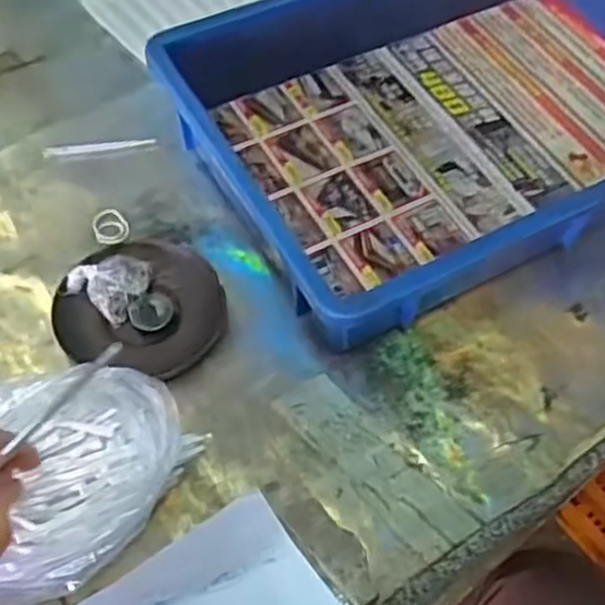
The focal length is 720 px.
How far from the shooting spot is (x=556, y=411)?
1.586ft

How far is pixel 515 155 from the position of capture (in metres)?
0.603

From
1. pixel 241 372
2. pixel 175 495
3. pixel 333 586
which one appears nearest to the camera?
pixel 333 586

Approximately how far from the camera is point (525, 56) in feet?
2.186

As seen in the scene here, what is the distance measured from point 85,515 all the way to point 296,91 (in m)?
0.402

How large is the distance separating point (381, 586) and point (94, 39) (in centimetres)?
53.5

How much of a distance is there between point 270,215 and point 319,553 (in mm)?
216

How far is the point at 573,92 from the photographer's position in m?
0.641

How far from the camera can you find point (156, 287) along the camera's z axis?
0.520 meters

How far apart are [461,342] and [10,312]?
323 millimetres

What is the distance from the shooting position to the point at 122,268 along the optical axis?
1.692 ft

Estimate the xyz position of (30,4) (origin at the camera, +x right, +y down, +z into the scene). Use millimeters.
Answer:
(-251, -271, 700)

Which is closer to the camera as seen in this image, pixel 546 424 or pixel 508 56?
pixel 546 424

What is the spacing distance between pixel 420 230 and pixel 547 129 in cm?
15.7

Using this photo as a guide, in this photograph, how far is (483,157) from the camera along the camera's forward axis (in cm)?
60.2

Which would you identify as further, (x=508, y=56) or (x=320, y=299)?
(x=508, y=56)

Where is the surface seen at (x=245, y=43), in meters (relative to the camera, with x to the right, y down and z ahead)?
(-0.046, -0.205, 0.605)

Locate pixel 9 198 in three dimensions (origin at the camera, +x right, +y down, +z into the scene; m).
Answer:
(-0.227, -0.079, 0.570)

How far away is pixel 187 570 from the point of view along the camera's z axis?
0.381 metres

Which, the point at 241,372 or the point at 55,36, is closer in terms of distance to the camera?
the point at 241,372

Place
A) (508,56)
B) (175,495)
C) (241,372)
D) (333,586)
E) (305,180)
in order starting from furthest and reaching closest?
(508,56) → (305,180) → (241,372) → (175,495) → (333,586)

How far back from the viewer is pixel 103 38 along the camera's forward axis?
0.679 metres

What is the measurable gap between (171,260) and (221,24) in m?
0.193
